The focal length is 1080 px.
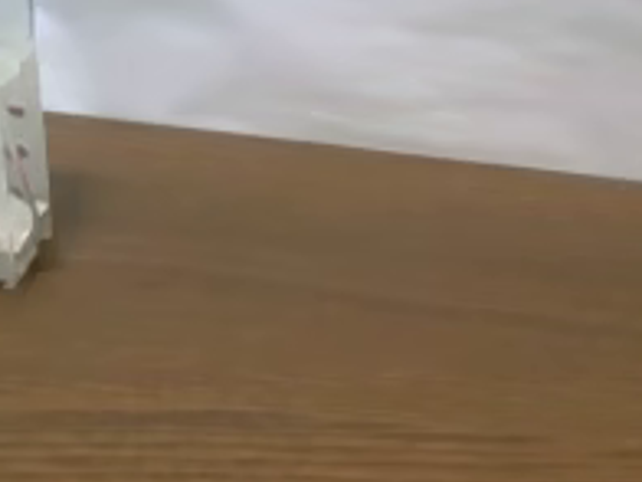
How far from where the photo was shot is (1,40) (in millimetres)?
480

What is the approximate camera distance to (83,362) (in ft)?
1.44

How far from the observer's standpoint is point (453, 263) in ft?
1.74

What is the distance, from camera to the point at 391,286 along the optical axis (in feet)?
1.66

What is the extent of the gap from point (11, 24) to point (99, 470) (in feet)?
1.07

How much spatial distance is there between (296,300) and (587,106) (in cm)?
23.5

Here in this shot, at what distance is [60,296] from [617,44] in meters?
0.33

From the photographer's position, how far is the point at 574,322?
1.591 ft

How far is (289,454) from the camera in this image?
1.294 ft

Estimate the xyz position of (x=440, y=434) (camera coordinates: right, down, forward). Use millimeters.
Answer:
(46, 74, 408)

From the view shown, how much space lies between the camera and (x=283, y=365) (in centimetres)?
44.4

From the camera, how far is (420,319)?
1.577ft

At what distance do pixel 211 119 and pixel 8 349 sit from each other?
23.6 centimetres

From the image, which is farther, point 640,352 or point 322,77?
point 322,77

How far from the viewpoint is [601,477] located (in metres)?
0.39

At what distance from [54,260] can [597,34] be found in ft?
1.03

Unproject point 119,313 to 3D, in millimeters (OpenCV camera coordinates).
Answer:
(-82, 31, 473)

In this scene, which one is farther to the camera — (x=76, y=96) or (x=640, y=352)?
(x=76, y=96)

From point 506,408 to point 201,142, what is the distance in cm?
27.8

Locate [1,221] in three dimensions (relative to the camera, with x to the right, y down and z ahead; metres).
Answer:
(-0.129, -0.007, 0.477)
